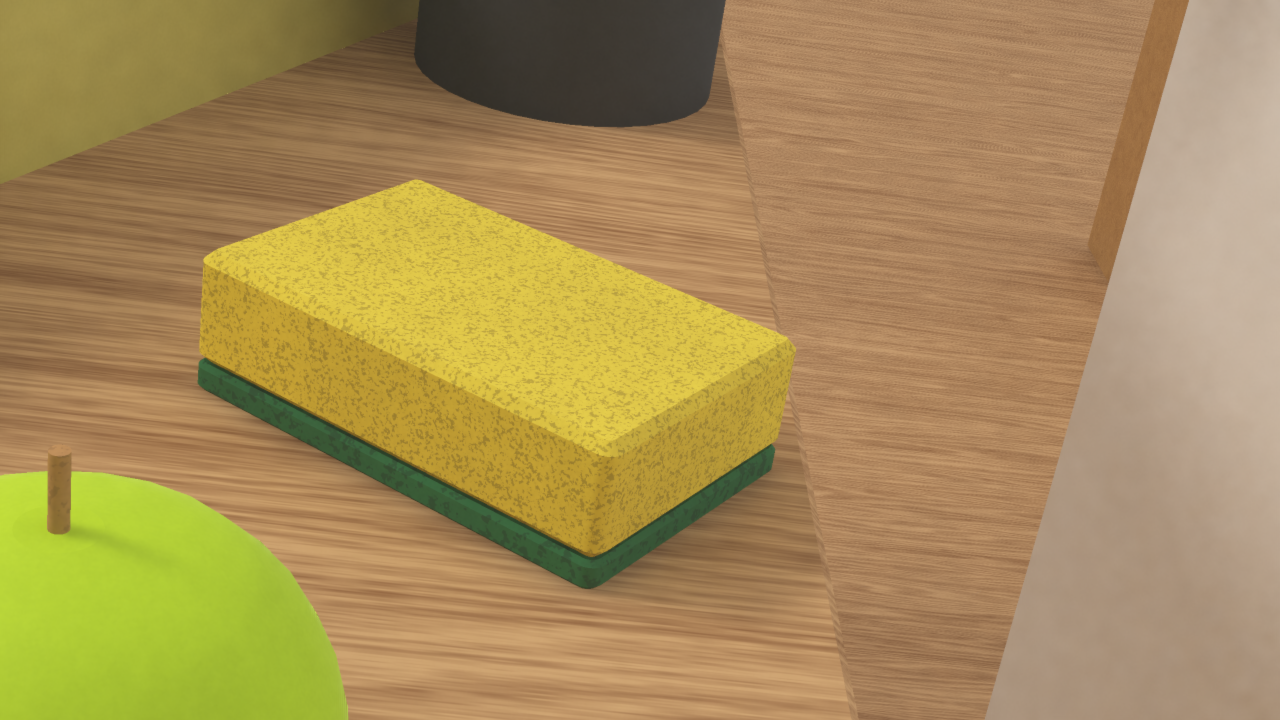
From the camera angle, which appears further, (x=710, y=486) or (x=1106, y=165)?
(x=1106, y=165)

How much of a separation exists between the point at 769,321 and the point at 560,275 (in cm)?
7.9

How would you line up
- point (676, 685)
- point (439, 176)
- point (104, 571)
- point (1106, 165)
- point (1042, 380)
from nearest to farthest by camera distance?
point (104, 571)
point (676, 685)
point (439, 176)
point (1042, 380)
point (1106, 165)

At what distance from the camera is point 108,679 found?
8.00 inches

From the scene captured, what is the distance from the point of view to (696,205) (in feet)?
1.63

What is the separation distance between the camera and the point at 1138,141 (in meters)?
2.36

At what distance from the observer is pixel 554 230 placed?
47.0 cm

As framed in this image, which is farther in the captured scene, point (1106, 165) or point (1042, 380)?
point (1106, 165)

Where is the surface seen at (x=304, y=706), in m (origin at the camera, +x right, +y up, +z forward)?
(-0.038, -0.039, 0.220)

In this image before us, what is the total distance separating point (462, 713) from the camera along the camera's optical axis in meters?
0.30

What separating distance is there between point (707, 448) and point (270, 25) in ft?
0.77

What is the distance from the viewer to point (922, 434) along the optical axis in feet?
6.51

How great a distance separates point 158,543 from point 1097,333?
44.65 inches

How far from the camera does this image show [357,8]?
1.851 feet

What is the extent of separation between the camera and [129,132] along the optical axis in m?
0.48

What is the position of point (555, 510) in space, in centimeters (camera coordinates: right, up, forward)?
(-1.4, -2.6, 33.2)

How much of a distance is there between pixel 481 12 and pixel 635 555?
23.0 cm
